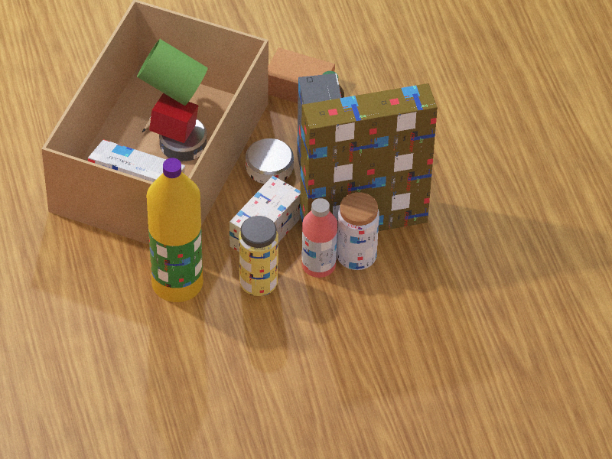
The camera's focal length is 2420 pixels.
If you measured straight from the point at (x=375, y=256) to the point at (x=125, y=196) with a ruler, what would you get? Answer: ~44 centimetres.
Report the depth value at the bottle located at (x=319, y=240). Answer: ~407 centimetres.
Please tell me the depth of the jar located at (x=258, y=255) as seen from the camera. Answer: ~403 centimetres.
